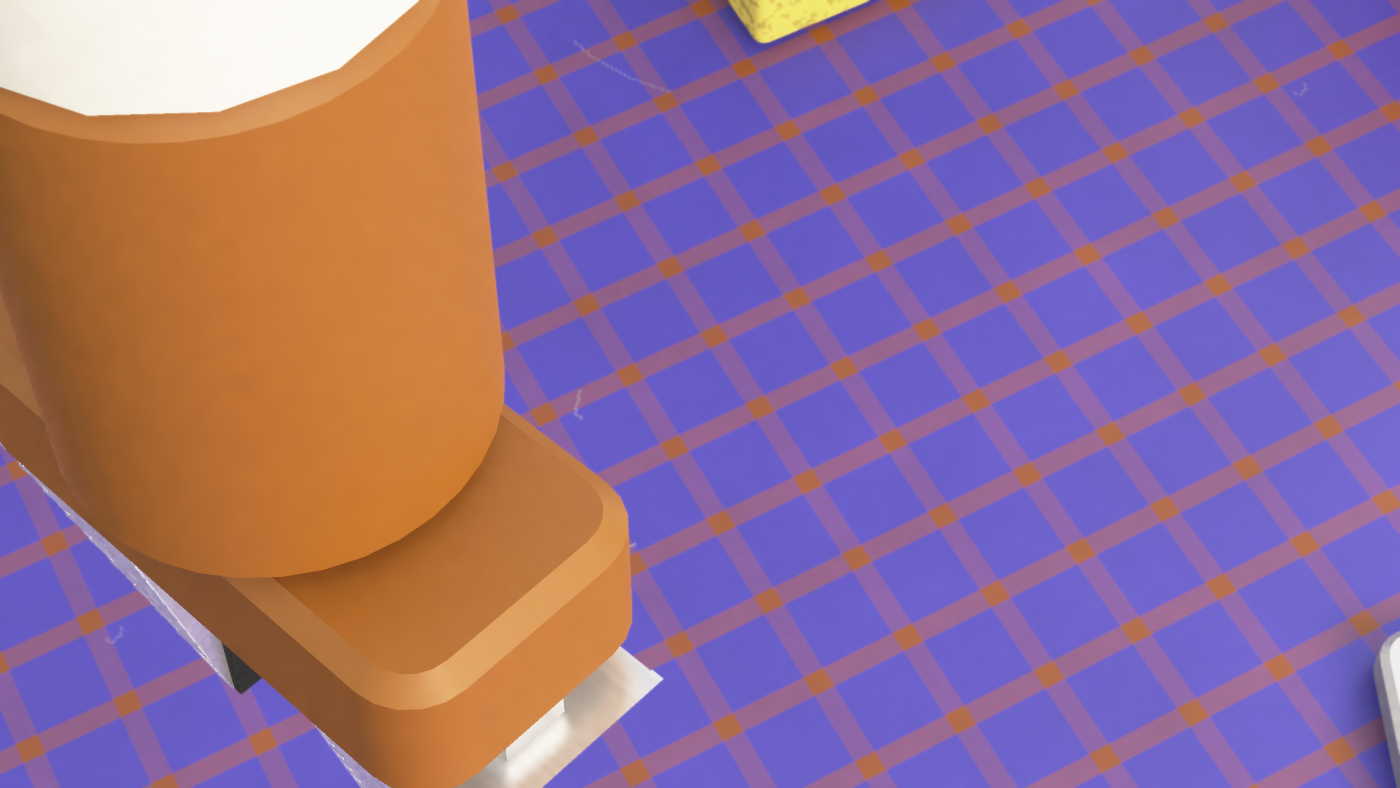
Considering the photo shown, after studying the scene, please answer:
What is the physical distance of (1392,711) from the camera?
2.076 ft

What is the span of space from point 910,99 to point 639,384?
12.5cm

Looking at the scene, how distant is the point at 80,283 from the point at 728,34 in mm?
511

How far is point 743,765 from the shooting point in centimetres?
63.9

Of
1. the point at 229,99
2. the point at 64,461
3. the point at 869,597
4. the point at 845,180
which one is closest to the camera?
the point at 229,99

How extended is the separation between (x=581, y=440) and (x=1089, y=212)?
0.527ft

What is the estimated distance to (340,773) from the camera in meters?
0.640

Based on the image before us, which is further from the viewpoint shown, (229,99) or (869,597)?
(869,597)

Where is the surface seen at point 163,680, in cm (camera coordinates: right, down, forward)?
(-13.7, 7.3, 65.4)

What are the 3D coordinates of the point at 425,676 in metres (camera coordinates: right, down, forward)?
(-0.032, 0.033, 0.299)

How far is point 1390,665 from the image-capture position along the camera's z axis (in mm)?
638

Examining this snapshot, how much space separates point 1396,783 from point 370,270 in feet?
1.410

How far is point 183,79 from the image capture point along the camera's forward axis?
0.241 m

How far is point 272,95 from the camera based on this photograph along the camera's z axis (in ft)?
0.812

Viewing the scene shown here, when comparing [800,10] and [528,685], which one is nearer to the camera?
[528,685]

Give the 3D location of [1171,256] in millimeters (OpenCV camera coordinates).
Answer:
(132, -39, 718)

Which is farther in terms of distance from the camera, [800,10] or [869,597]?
[800,10]

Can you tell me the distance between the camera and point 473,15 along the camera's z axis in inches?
30.22

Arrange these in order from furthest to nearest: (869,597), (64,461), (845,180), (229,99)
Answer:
(845,180) → (869,597) → (64,461) → (229,99)

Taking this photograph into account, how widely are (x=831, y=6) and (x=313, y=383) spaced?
0.500 m

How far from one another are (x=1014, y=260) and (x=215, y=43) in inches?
19.60

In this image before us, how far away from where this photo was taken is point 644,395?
0.697 metres

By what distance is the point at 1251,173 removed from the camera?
0.732 m
